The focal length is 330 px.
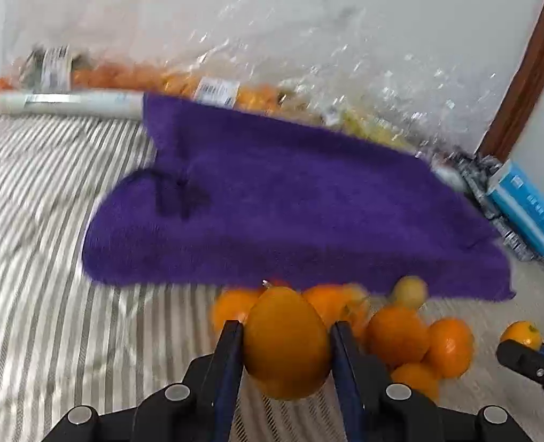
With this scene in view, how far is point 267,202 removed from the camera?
0.279 meters

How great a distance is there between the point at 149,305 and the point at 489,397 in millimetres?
246

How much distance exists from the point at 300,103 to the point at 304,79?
45 mm

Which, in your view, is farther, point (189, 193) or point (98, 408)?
point (189, 193)

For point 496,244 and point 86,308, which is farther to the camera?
point 496,244

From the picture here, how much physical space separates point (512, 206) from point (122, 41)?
61.4cm

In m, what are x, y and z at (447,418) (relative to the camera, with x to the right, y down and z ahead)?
(0.044, 0.049, 0.063)

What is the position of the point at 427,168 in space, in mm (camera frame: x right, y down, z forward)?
(206, -74, 400)

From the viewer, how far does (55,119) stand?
0.996 ft

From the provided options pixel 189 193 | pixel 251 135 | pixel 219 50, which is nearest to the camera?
pixel 189 193

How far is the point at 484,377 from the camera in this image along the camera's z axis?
0.193 meters

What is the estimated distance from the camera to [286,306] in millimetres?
112

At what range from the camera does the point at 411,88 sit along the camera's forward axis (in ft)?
1.467

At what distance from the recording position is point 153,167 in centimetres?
20.1

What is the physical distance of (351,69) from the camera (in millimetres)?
439

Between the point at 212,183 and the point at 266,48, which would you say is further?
the point at 266,48

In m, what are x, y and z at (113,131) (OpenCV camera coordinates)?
(-0.171, -0.099, 0.317)

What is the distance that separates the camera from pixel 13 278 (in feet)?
0.508

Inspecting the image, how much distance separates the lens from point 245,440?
12.9cm

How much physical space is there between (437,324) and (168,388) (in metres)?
0.179

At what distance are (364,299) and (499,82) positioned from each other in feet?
2.304

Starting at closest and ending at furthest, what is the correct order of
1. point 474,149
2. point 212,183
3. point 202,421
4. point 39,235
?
point 202,421 → point 39,235 → point 212,183 → point 474,149

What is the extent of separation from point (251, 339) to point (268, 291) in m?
0.021
